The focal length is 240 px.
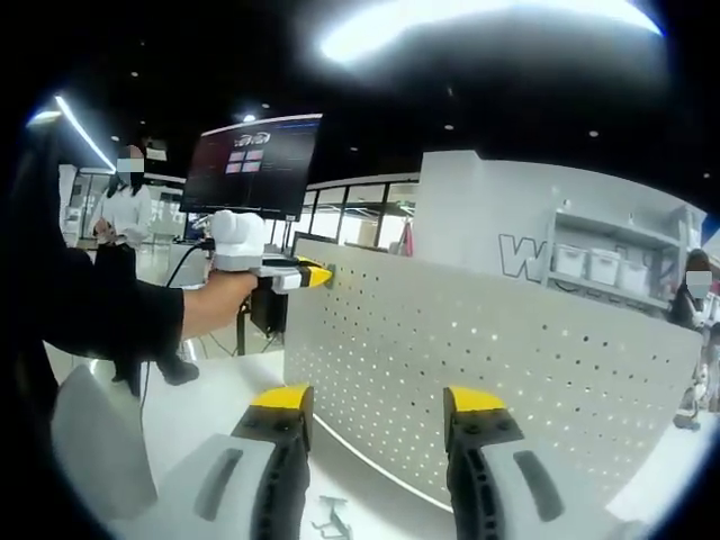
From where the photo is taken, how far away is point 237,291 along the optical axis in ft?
0.874

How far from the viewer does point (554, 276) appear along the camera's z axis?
1519 mm

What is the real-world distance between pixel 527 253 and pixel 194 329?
2765mm

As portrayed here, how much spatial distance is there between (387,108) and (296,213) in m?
2.368

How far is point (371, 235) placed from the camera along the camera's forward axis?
14.199ft

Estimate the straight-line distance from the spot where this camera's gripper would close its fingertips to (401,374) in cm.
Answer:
19.8

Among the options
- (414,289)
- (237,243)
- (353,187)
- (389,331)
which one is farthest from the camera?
(353,187)

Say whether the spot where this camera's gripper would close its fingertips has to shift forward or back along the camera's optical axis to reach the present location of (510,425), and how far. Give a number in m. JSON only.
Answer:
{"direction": "back", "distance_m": 0.067}

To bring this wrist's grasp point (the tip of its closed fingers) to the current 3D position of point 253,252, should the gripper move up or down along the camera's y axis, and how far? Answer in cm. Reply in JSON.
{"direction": "up", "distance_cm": 8.4}

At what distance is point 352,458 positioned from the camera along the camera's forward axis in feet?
1.124

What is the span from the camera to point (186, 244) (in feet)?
10.423

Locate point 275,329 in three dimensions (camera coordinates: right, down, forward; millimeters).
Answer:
(-1136, 613, 2541)

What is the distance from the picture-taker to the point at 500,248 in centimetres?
240.6

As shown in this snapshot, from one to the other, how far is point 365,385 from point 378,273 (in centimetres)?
17.8

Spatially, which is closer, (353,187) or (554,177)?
(554,177)

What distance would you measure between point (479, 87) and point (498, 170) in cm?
112.8

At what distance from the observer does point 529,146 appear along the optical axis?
1.998 meters

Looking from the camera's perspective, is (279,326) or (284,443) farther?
(279,326)

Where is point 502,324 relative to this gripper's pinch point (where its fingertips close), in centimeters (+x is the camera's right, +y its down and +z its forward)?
(12.7, -0.3, 9.8)

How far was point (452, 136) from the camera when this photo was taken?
242.7 centimetres

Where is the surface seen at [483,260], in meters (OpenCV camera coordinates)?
(1.257, -0.179, 2.523)

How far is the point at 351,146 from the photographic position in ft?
10.766

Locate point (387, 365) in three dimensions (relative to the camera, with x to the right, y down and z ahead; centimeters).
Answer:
(2.0, 12.7, 32.3)

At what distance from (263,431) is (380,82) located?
2.607 m

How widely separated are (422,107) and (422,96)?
0.623ft

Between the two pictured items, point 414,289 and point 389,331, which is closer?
point 414,289

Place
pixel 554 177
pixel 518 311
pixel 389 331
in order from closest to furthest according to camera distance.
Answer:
pixel 518 311 → pixel 389 331 → pixel 554 177
